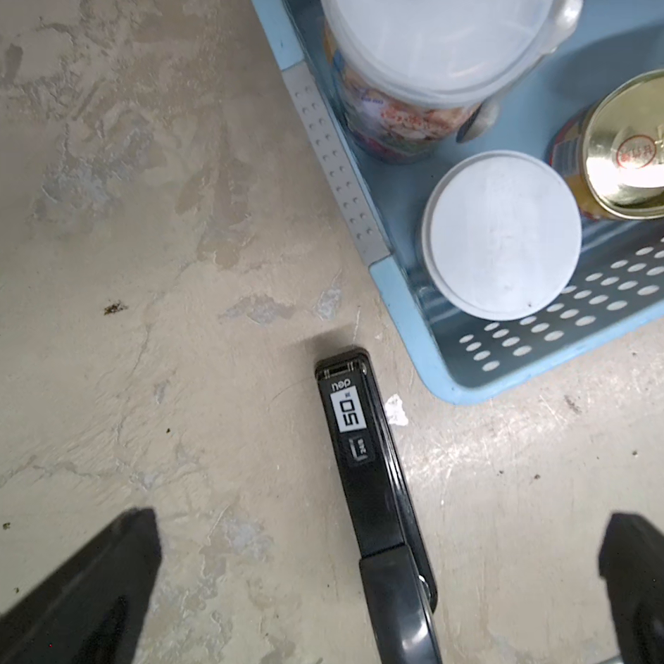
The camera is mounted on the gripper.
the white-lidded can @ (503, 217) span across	2.6 in
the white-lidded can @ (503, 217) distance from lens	7.6 in
